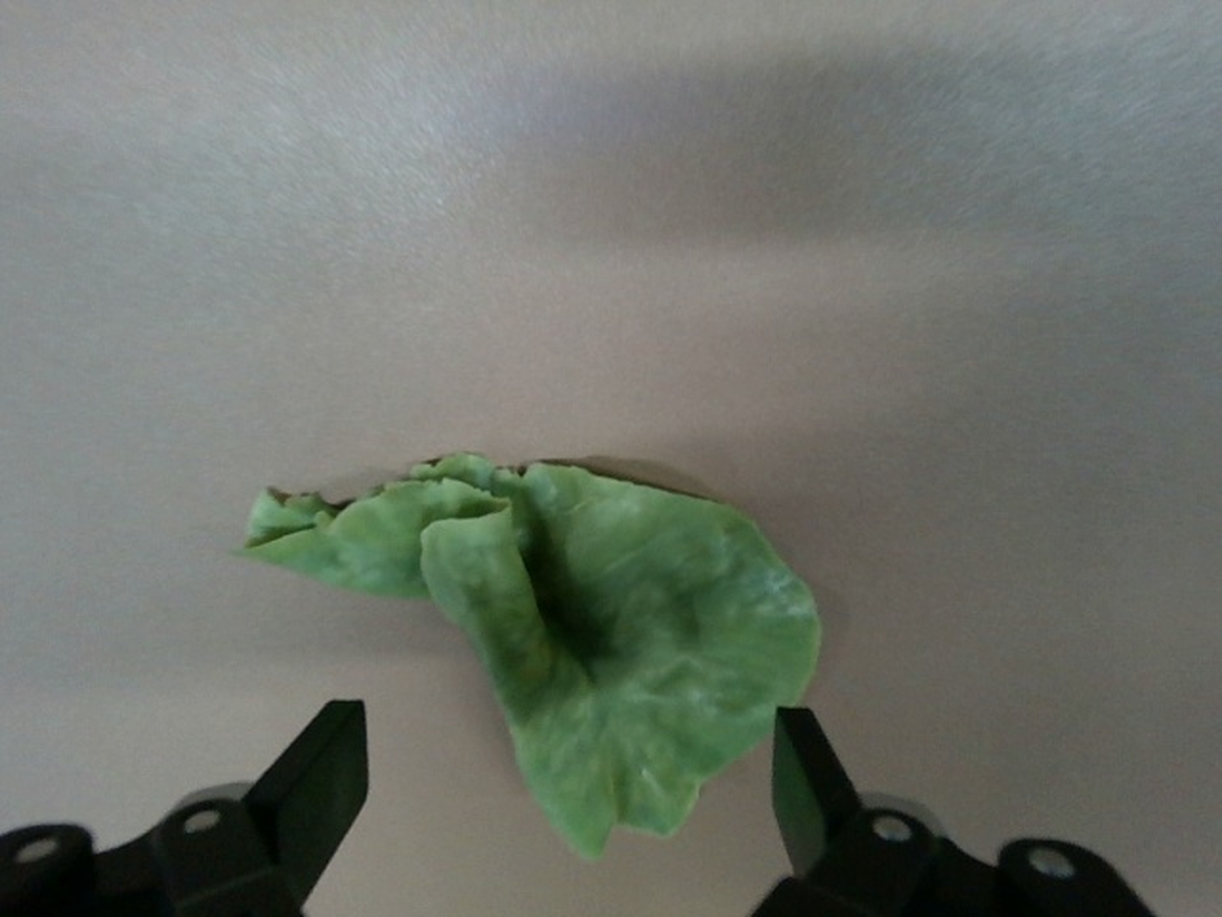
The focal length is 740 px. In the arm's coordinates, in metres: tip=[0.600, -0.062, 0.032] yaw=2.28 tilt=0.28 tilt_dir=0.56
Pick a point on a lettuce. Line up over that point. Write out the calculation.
Lettuce: pixel (594, 633)
Going straight down, the gripper lands at: (578, 690)
Gap right in the image ≈ 0.003 m
Gap up in the image ≈ 0.010 m
Image right, in the arm's axes = (cos(yaw), sin(yaw)) = (cos(2.28), sin(2.28)) = (-0.651, 0.759)
Image up, in the arm's axes = (-sin(yaw), cos(yaw)) = (-0.759, -0.651)
Move = gap right × image right + gap up × image up = 0.003 × (-0.651, 0.759) + 0.010 × (-0.759, -0.651) = (-0.010, -0.004) m
Goal = tip + move = (0.600, -0.062) + (-0.010, -0.004) = (0.590, -0.066) m
Distance to move = √((-0.010)² + (-0.004)²) = 0.011 m
Lined up before the move (within 0.02 m)? 0.011 < 0.02, so yes
